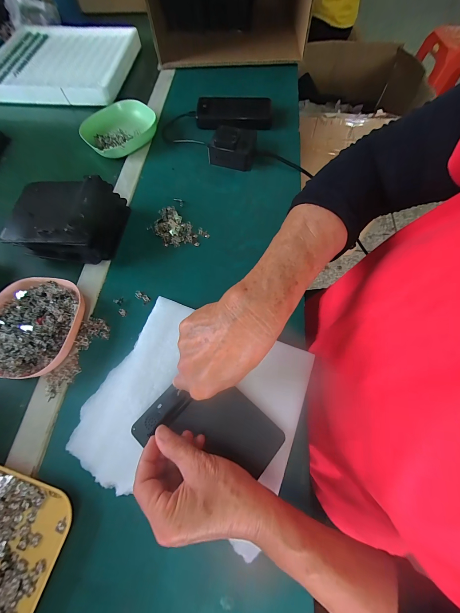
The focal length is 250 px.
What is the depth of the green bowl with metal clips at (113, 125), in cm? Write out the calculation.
Opposite edges: (87, 144), (154, 111)
Real size ≈ 15.1 cm
Apparent size = √((154 - 87)² + (144 - 111)²) = 75 px
Depth = focal length × real size / apparent size = 250 × 15.1 / 75 = 50.3 cm
